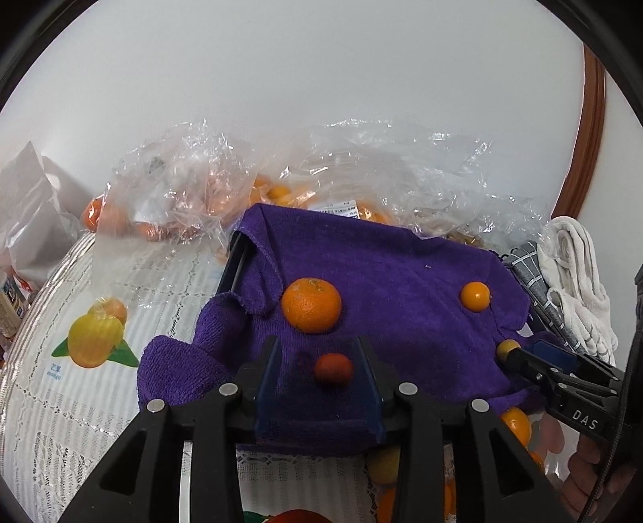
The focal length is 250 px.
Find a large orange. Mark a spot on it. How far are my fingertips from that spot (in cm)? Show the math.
Where the fingertips would meet: pixel (317, 343), depth ≈ 13.1 cm
Large orange: pixel (311, 304), depth ≈ 15.8 cm
Ahead = object depth - fingertip depth = 15.8 - 13.1 = 2.7 cm
Right of the fingertips ≈ -0.4 cm
Down from the fingertips ≈ -1.9 cm
Distance = √(ahead² + right² + down²) = √(2.7² + (-0.4)² + (-1.9)²) = 3.3 cm
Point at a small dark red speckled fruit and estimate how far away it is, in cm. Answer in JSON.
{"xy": [333, 369], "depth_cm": 13.4}
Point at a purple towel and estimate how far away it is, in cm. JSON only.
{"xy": [398, 284], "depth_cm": 23.7}
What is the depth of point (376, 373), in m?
0.09
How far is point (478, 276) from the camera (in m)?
0.27
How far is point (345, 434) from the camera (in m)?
0.10
